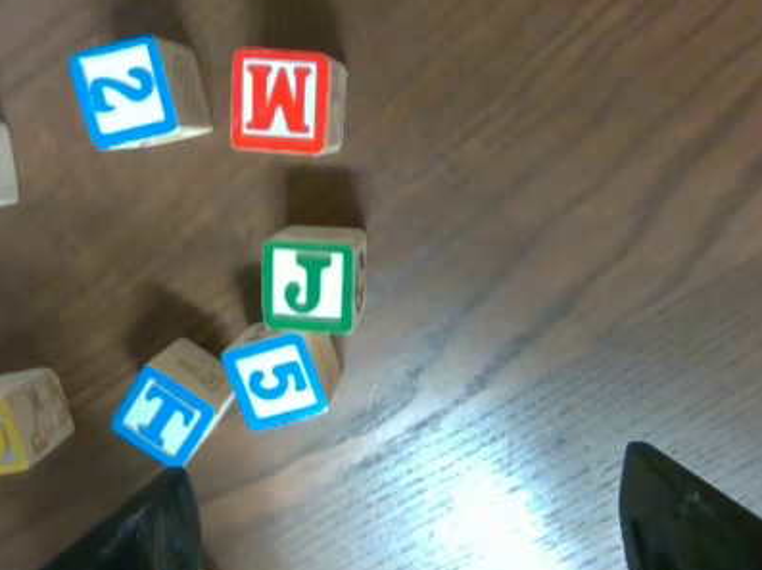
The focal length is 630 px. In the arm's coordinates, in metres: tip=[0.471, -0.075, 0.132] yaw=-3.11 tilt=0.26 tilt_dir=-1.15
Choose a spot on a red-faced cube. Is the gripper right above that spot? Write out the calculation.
Red-faced cube: pixel (288, 83)
Going straight down, the gripper lands at: (431, 305)
Error right in the image ≈ -0.043 m
Error up in the image ≈ 0.075 m
Image right, in the arm's axes = (cos(yaw), sin(yaw)) = (cos(-3.11), sin(-3.11)) = (-1.000, -0.032)
Image up, in the arm's axes = (-sin(yaw), cos(yaw)) = (0.032, -1.000)
Move = error right × image right + error up × image up = -0.043 × (-1.000, -0.032) + 0.075 × (0.032, -1.000) = (0.045, -0.074) m
Goal = tip + move = (0.471, -0.075) + (0.045, -0.074) = (0.516, -0.149) m
Length of the move = √(0.045² + (-0.074)²) = 0.087 m
Lined up (within 0.02 m)? 0.087 ≥ 0.02, so no
